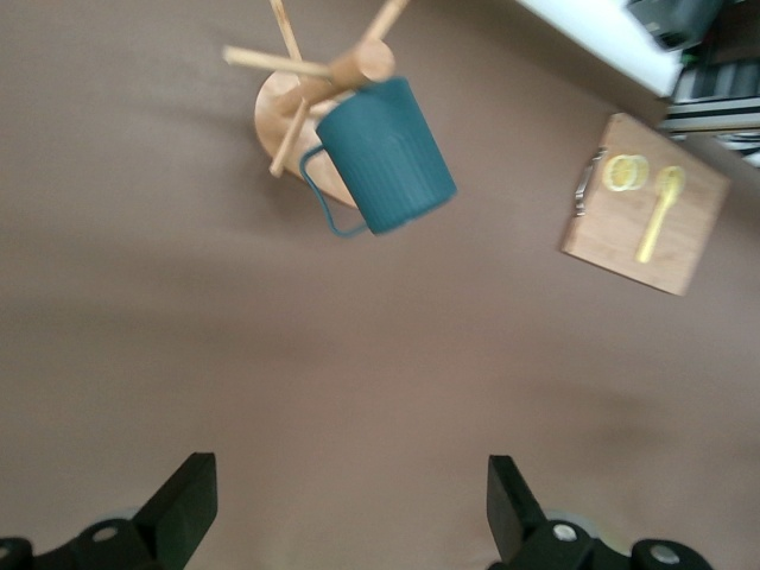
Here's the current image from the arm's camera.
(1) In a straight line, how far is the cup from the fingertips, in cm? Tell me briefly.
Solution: Distance from the fingertips to the cup: 22.2 cm.
